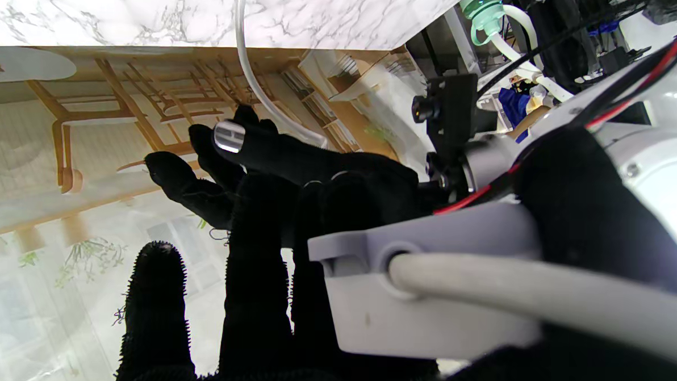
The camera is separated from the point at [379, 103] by 49 inches.
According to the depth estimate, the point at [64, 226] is 19 inches from the camera.
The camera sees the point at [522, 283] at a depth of 2 inches.
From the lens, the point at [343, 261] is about 3 inches away.
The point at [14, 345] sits 16 inches from the camera.
